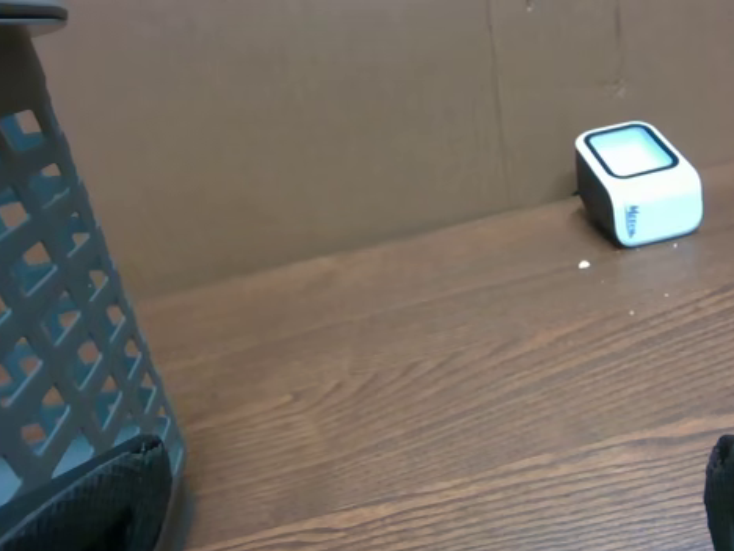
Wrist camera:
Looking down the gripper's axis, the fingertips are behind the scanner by 0.399 m.
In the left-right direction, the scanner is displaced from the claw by 0.197 m right.
